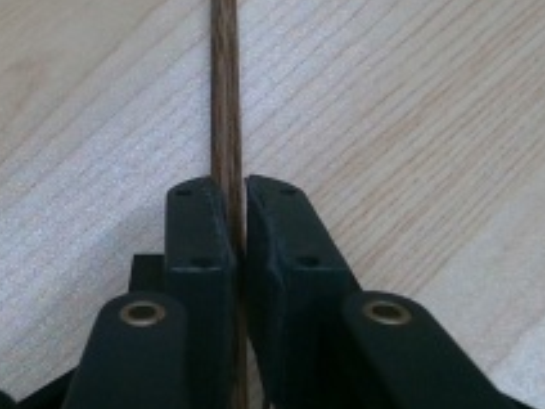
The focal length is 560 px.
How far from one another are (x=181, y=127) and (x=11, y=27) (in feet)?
0.159

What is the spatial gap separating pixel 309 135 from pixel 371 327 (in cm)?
6.0

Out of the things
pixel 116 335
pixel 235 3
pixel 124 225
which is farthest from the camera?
pixel 235 3

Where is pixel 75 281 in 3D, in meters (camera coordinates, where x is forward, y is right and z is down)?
(0.107, -0.039, 0.015)

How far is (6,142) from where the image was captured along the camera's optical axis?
0.114 meters

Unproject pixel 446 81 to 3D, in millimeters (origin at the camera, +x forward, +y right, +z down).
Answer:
(132, 38, -28)

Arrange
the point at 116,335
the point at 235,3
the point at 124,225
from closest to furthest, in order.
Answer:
the point at 116,335, the point at 124,225, the point at 235,3

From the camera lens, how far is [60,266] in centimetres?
10.7

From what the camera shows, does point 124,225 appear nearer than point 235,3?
Yes

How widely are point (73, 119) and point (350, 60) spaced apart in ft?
0.210

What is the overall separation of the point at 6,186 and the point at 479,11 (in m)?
0.116

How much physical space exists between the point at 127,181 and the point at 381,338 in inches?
2.59

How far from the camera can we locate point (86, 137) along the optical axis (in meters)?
0.117

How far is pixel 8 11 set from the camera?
124 millimetres

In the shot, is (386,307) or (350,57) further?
(350,57)

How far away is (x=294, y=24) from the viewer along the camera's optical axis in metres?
0.132

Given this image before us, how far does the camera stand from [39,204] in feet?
0.362

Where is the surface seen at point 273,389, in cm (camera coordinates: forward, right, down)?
(8.3, 0.0, 2.7)

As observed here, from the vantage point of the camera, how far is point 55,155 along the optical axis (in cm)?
11.4

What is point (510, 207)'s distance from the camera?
0.124m

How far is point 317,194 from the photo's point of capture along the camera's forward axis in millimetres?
120

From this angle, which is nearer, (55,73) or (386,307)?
(386,307)
